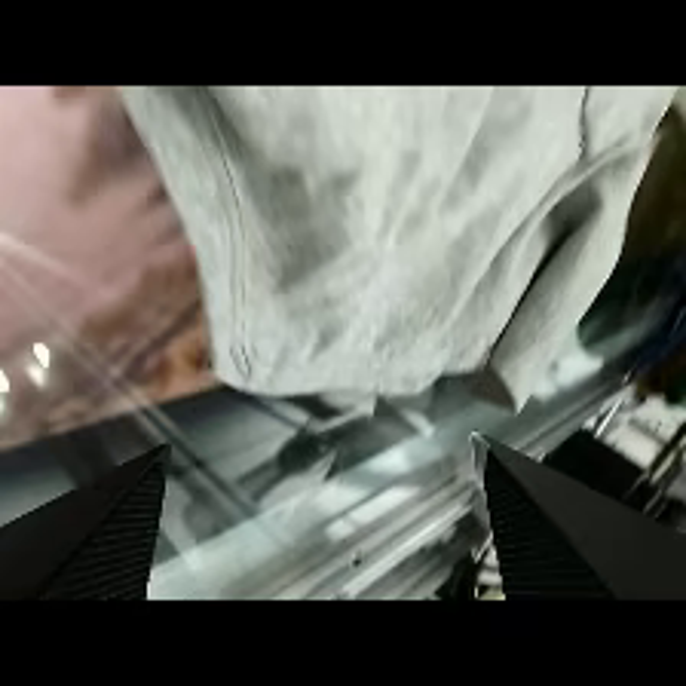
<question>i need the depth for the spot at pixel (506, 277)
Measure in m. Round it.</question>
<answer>0.33m</answer>
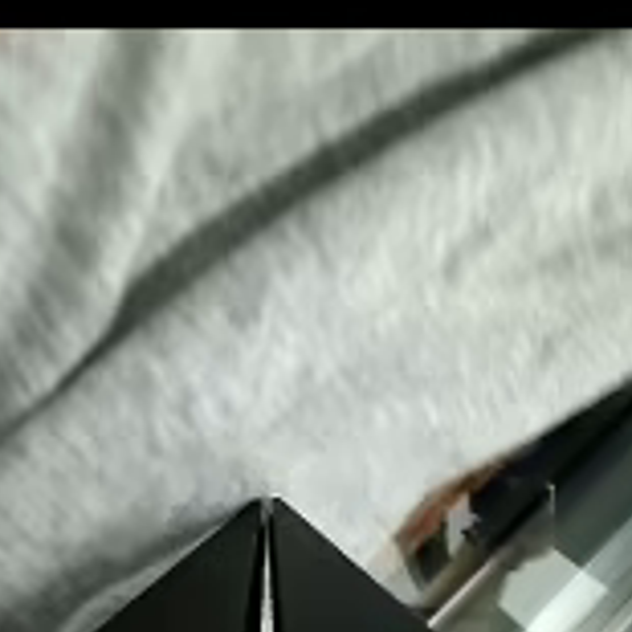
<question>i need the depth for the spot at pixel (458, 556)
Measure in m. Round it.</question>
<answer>0.34m</answer>
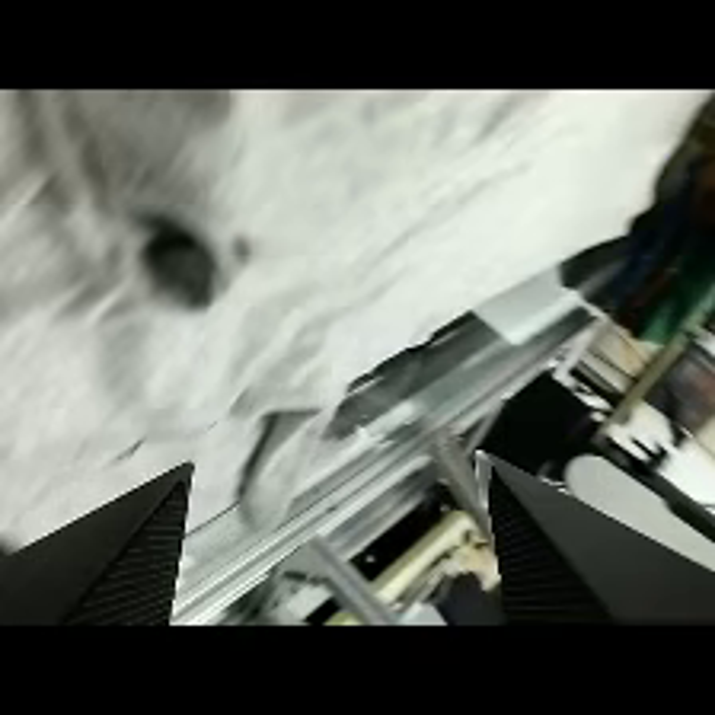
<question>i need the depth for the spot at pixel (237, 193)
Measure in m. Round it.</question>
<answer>0.26m</answer>
